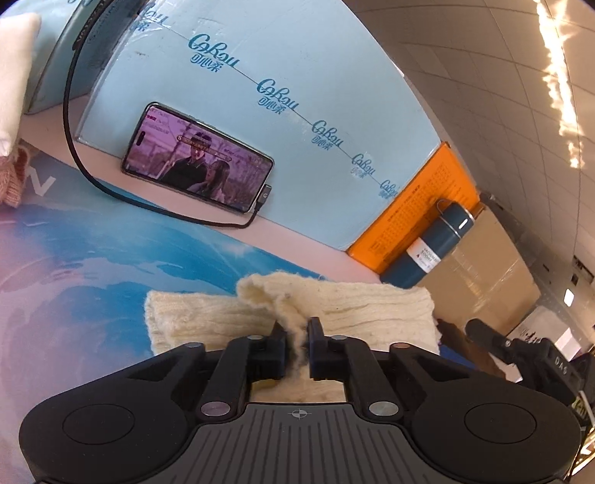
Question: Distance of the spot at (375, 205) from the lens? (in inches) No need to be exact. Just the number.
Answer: 19

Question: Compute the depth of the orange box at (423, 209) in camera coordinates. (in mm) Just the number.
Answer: 535

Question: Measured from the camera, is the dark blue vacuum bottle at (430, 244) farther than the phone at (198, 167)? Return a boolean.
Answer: true

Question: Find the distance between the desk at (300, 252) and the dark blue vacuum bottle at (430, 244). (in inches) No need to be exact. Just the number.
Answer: 11

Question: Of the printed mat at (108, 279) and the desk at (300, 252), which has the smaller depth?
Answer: printed mat

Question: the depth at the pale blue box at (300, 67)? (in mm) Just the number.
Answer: 274

